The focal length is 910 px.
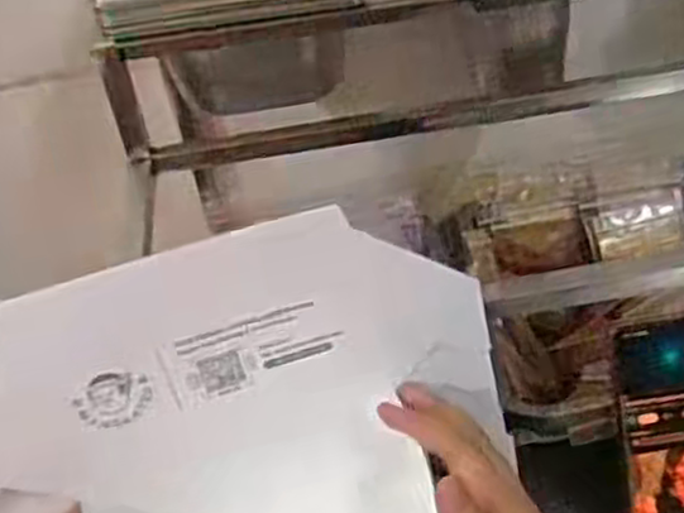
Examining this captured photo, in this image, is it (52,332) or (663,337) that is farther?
(663,337)

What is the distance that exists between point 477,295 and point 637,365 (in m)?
0.148

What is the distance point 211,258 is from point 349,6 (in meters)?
0.206

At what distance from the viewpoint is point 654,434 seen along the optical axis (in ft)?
1.891

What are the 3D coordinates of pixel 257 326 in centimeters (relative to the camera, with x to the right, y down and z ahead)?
(-4.3, 3.7, 48.4)

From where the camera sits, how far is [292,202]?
0.846 meters

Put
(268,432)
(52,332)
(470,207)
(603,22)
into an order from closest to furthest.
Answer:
(52,332)
(268,432)
(603,22)
(470,207)

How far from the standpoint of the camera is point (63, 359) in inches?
18.43

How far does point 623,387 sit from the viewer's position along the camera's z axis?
574 millimetres

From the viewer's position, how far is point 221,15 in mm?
590

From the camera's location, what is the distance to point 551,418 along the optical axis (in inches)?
23.72

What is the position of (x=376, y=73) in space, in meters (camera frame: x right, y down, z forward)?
(0.027, -0.136, 0.687)

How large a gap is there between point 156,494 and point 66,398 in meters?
0.077

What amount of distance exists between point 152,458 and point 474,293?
19.6 cm

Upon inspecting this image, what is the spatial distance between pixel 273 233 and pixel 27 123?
396 millimetres

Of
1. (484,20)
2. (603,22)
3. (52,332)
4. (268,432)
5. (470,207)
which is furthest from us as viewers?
(470,207)

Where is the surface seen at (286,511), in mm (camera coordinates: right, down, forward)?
(-31, 147, 528)

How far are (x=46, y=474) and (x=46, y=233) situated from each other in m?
0.354

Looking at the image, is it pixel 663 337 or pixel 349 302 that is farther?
pixel 663 337

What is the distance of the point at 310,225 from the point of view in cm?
46.1

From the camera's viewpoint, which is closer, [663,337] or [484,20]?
[663,337]

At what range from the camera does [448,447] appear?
46.1cm

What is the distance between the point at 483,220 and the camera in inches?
33.09
